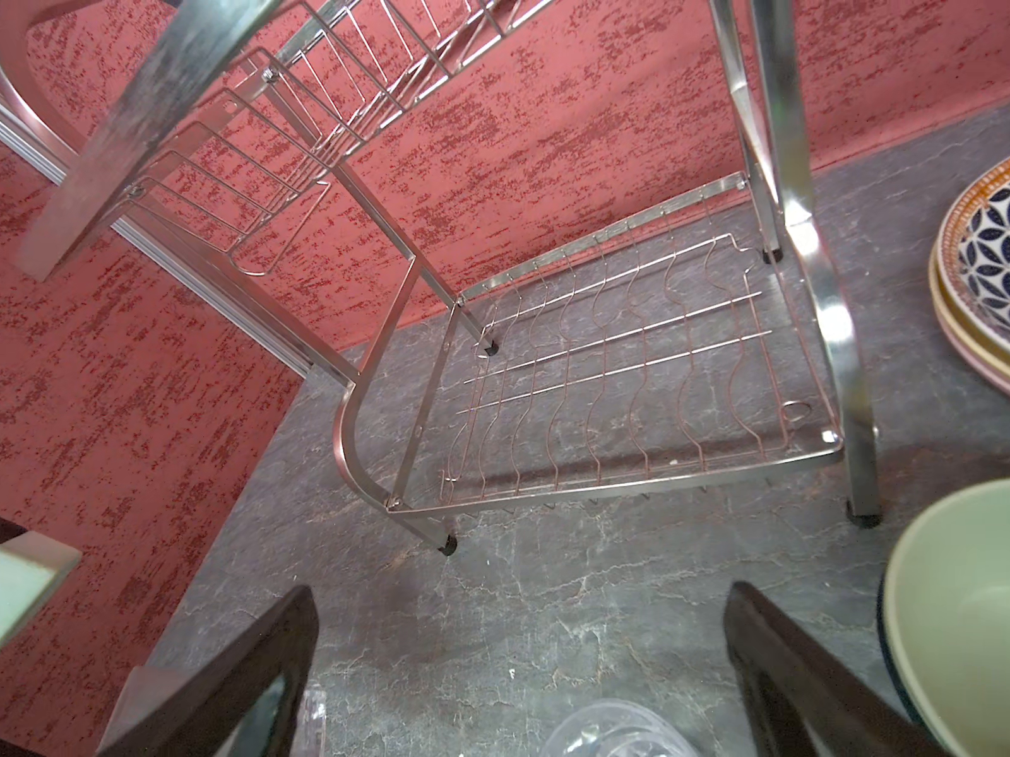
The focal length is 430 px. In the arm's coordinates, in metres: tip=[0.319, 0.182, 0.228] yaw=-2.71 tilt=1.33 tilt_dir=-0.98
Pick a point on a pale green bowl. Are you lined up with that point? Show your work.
Pale green bowl: at (1003, 619)
Spot straight below the gripper: (731, 745)
Gap right in the picture: about 0.126 m
Gap up in the picture: about 0.025 m
Picture right, in the arm's axes = (cos(yaw), sin(yaw)) = (cos(-2.71), sin(-2.71)) = (-0.908, -0.418)
Picture up, in the arm's axes = (-sin(yaw), cos(yaw)) = (0.418, -0.908)
Move = gap right * picture right + gap up * picture up = 0.126 * (-0.908, -0.418) + 0.025 * (0.418, -0.908) = (-0.104, -0.075) m
New position = tip + move = (0.319, 0.182) + (-0.104, -0.075) = (0.215, 0.107) m
Distance to move = sqrt((-0.104)^2 + (-0.075)^2) = 0.128 m
Lined up (within 0.02 m)? 0.128 >= 0.02, so no
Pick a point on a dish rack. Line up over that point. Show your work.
Dish rack: at (632, 366)
Spot straight below the gripper: (731, 745)
Gap right in the picture: about 0.007 m (as if seen from straight overhead; perspective puts the point's pixel left of the landing spot)
Gap up in the picture: about 0.258 m
Picture right, in the arm's axes = (cos(yaw), sin(yaw)) = (cos(-2.71), sin(-2.71)) = (-0.908, -0.418)
Picture up, in the arm's axes = (-sin(yaw), cos(yaw)) = (0.418, -0.908)
Move = gap right * picture right + gap up * picture up = 0.007 * (-0.908, -0.418) + 0.258 * (0.418, -0.908) = (0.101, -0.237) m
New position = tip + move = (0.319, 0.182) + (0.101, -0.237) = (0.420, -0.055) m
Distance to move = sqrt(0.101^2 + (-0.237)^2) = 0.258 m
Lined up already (within 0.02 m)? 0.258 >= 0.02, so no
